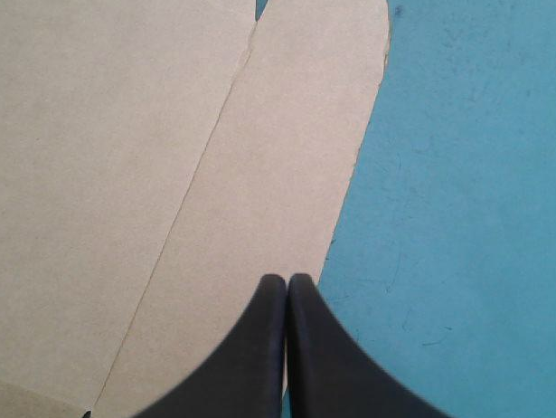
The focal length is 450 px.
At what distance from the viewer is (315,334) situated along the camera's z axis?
8.8 cm

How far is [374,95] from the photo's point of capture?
0.318 metres

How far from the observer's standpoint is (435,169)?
0.308 m

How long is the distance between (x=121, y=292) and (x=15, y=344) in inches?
2.51

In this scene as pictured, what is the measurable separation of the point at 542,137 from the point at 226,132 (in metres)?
0.225

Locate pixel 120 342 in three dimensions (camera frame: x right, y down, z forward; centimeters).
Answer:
(-9.3, 7.8, 26.9)

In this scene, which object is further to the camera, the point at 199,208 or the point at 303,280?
the point at 199,208

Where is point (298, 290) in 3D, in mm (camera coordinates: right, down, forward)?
(5, 19, 107)

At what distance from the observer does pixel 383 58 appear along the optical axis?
32.5 cm

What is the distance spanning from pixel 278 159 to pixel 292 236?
5.3 cm

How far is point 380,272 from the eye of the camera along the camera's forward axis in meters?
0.290

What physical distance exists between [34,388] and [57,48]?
0.717ft

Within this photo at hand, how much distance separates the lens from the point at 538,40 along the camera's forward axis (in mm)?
337

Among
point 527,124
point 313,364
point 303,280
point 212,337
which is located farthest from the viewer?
point 527,124

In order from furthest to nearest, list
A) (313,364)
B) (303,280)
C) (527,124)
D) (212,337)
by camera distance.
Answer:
(527,124)
(212,337)
(303,280)
(313,364)

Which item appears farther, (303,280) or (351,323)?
(351,323)

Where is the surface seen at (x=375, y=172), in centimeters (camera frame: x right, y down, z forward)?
(6.7, -2.5, 30.5)

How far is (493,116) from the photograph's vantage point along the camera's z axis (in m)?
0.320

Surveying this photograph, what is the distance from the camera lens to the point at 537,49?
0.335 metres

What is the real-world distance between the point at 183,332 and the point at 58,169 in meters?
0.132

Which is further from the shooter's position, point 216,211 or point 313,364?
point 216,211

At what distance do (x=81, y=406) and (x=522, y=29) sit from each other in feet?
1.297

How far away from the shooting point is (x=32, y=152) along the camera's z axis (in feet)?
0.953
